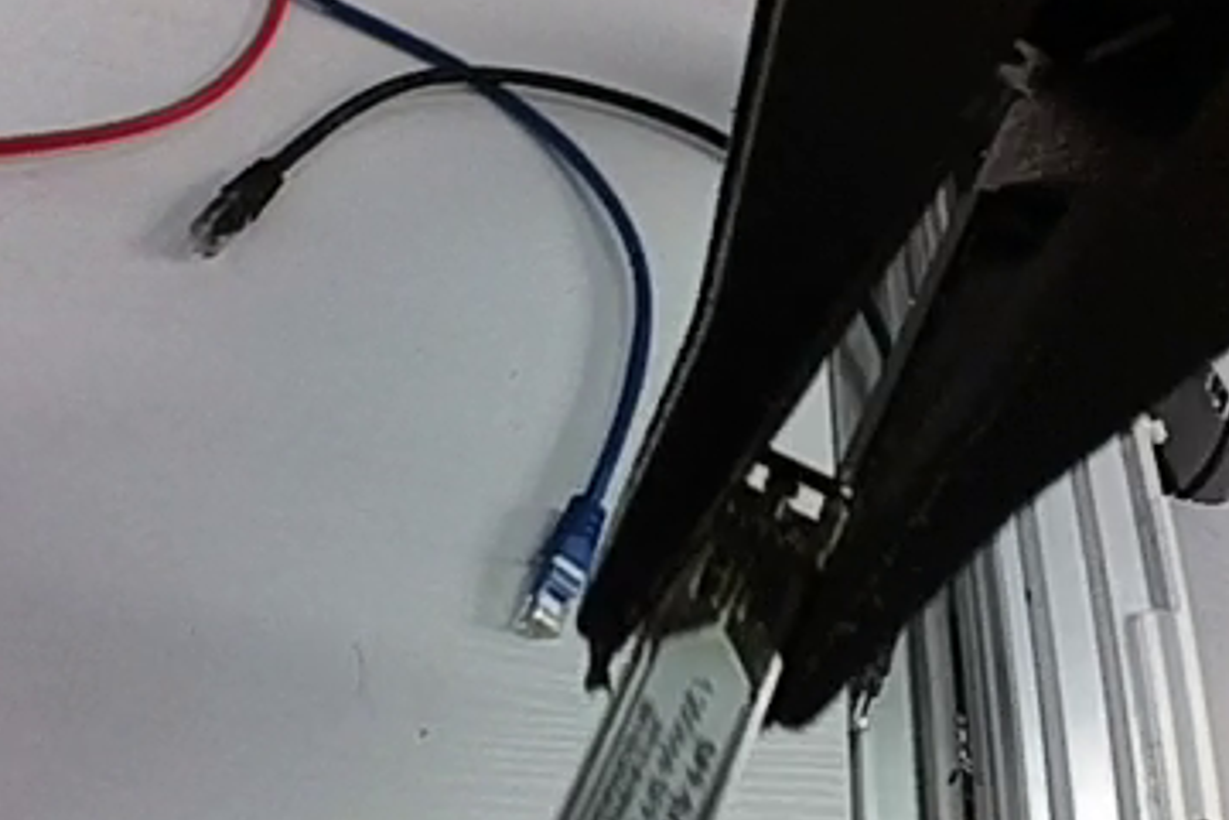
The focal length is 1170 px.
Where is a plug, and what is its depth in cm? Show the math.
Location: (544, 599)
Edges: (530, 633), (595, 501)
Size in the image = sqrt((595 - 530)^2 + (633 - 501)^2) = 147 px
Real size ≈ 4.4 cm
Distance from the camera = focal length * real size / size in the image = 1170 * 4.4 / 147 = 35.0 cm
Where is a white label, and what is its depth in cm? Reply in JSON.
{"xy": [643, 804], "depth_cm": 9.8}
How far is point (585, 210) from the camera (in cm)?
40.5
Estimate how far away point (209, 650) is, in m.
0.296
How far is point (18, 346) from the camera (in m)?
0.311
